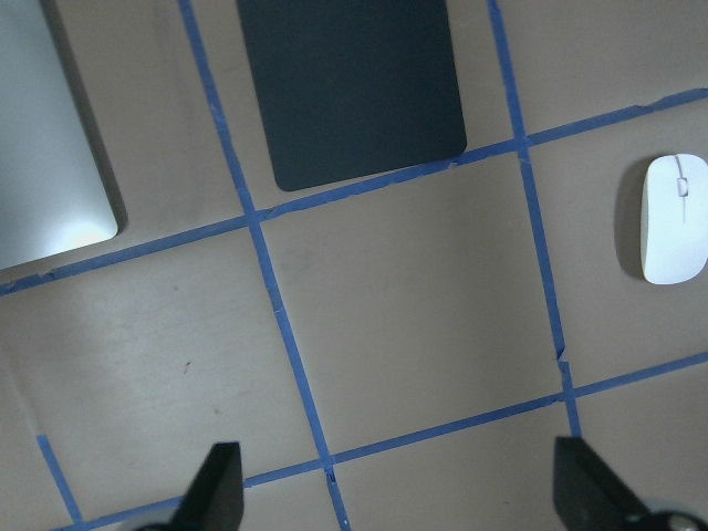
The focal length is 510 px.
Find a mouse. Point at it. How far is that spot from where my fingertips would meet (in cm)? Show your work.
Where the fingertips would meet: pixel (394, 450), depth ≈ 16.0 cm
Mouse: pixel (675, 198), depth ≈ 42.7 cm
Ahead = object depth − fingertip depth = 42.7 − 16.0 = 26.7 cm
Right of the fingertips ≈ 25.4 cm
Down from the fingertips ≈ -11.3 cm
Straight-line distance = √(ahead² + right² + down²) = √(26.7² + 25.4² + (-11.3)²) = 38.5 cm
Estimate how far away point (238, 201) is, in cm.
43.8
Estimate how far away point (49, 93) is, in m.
0.41
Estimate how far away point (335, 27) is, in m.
0.41
